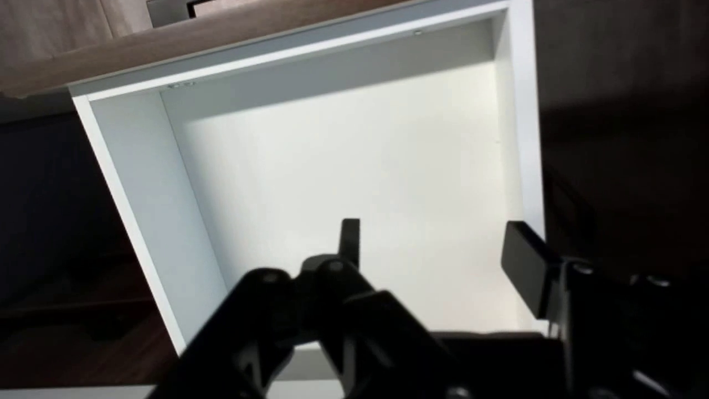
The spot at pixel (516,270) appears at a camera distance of 15 cm.
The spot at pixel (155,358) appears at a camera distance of 41 cm.
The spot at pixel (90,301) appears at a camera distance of 59 cm.
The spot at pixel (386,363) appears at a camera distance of 8 cm.
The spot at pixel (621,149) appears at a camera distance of 72 cm.
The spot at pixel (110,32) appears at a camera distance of 115 cm.
